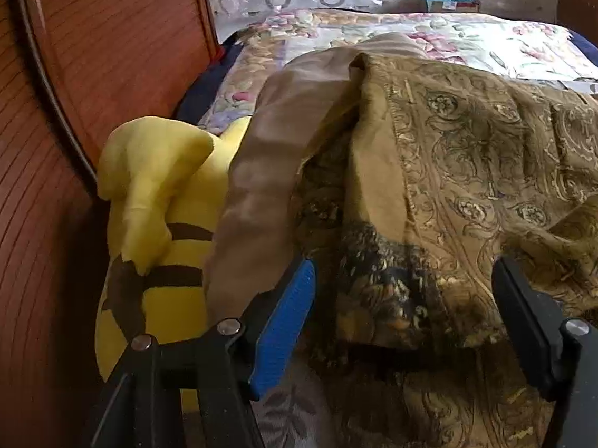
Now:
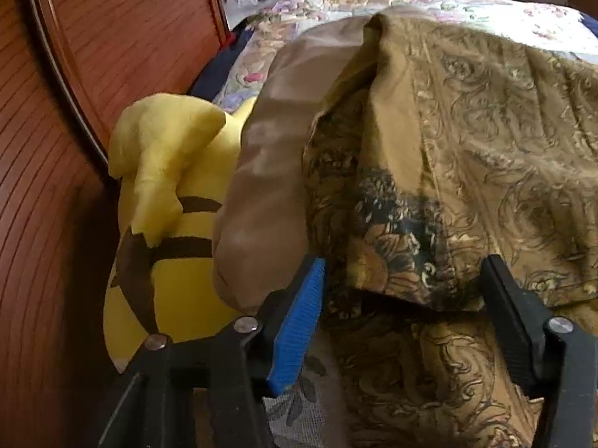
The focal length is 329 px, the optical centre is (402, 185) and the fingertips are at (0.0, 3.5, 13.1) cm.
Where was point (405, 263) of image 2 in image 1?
[391, 312]
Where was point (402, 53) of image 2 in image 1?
[383, 96]
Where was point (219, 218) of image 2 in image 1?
[209, 258]
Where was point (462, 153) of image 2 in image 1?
[442, 200]
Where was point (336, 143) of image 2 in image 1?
[322, 192]
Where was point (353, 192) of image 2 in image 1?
[338, 246]
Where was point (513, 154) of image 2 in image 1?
[489, 201]
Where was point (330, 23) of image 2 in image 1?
[318, 52]
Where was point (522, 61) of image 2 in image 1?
[505, 97]
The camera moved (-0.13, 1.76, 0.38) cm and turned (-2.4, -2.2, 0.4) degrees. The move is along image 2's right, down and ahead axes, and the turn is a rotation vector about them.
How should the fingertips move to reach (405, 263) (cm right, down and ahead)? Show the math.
Same point in image 1: (391, 312)
Lens distortion: too large to triangulate
Estimated depth ~ 11.3 cm
Right of the camera = (x - centre x) * depth / focal length = (405 - 402) * 11.3 / 329 = 0.1 cm
Down from the camera = (y - centre y) * depth / focal length = (263 - 185) * 11.3 / 329 = 2.7 cm
From the fingertips = (right, down, depth) - fingertips = (0.1, 2.7, 11.3) - (0.0, 3.5, 13.1) = (0.1, -0.8, -1.8) cm
Would the fingertips close on that exact spot? maybe
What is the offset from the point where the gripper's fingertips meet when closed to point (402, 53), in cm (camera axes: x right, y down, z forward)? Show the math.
Same point in image 1: (383, 96)
Lens distortion: too large to triangulate
Estimated depth ~ 17.7 cm
Right of the camera ~ 0.0 cm
Down from the camera ~ -7.6 cm
From the fingertips = (right, down, depth) - fingertips = (0.0, -7.6, 17.7) - (0.0, 3.5, 13.1) = (0.0, -11.1, 4.6) cm
Would the fingertips close on that exact spot? no
